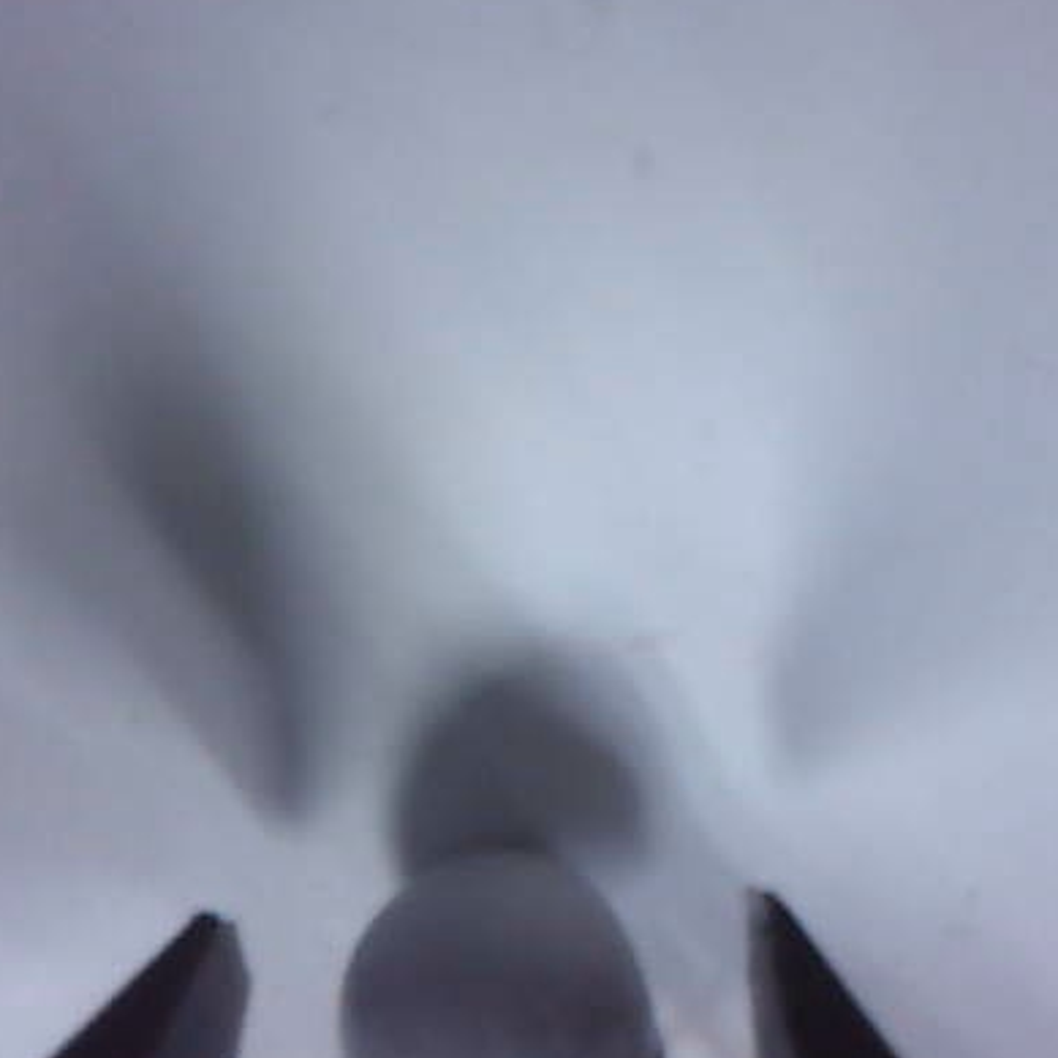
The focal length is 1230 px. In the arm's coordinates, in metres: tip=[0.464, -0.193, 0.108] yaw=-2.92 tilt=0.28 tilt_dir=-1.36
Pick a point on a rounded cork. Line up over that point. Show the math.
Rounded cork: pixel (493, 991)
Going straight down, the gripper lands at: (496, 912)
Gap right in the image ≈ 0.000 m
Gap up in the image ≈ -0.004 m
Image right, in the arm's axes = (cos(yaw), sin(yaw)) = (cos(-2.92), sin(-2.92)) = (-0.976, -0.220)
Image up, in the arm's axes = (-sin(yaw), cos(yaw)) = (0.220, -0.976)
Move = gap right * image right + gap up * image up = 0.000 * (-0.976, -0.220) + (-0.004) * (0.220, -0.976) = (-0.001, 0.004) m
Target = tip + move = (0.464, -0.193) + (-0.001, 0.004) = (0.463, -0.189) m
Length of the move = sqrt((-0.001)^2 + 0.004^2) = 0.004 m
Lined up to begin with (within 0.02 m)? 0.004 < 0.02, so yes
